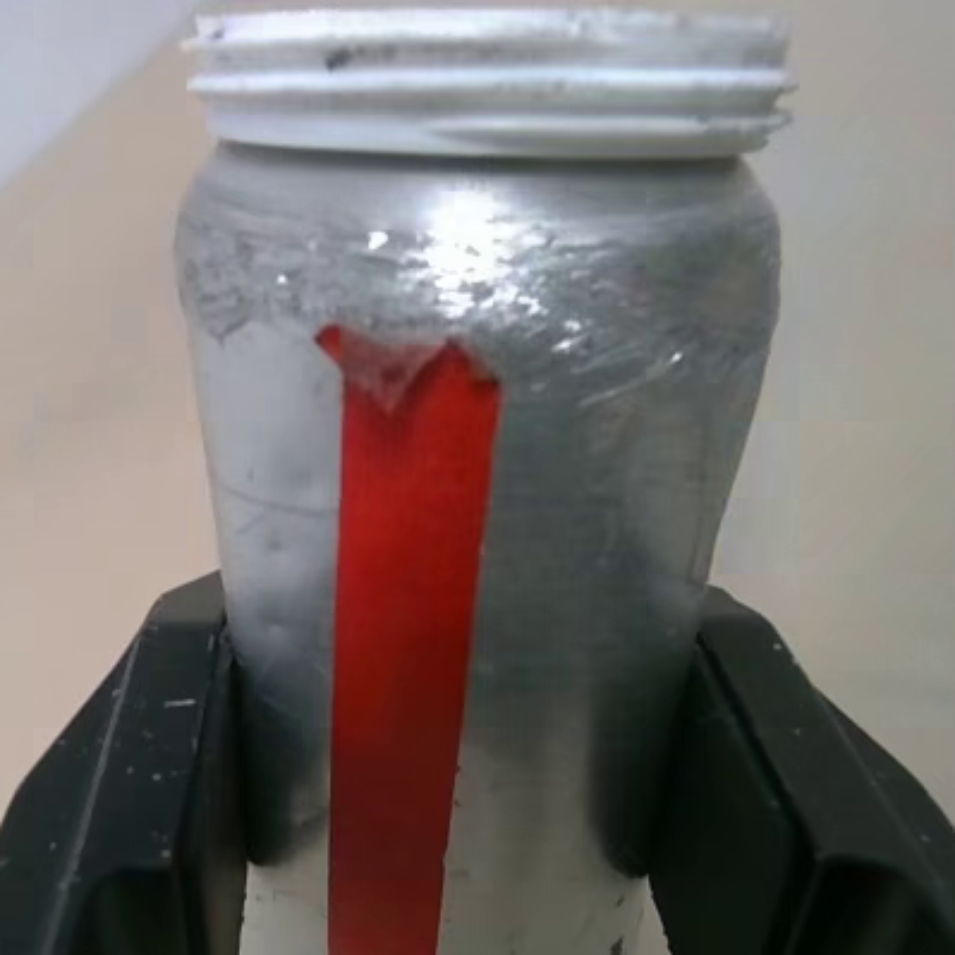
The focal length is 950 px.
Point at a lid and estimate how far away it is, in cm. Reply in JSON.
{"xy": [460, 82], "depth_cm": 5.5}
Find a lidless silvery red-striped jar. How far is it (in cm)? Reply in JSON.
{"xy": [475, 247], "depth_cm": 5.7}
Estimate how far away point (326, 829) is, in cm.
7.5
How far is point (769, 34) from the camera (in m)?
0.056
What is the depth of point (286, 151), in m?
0.062
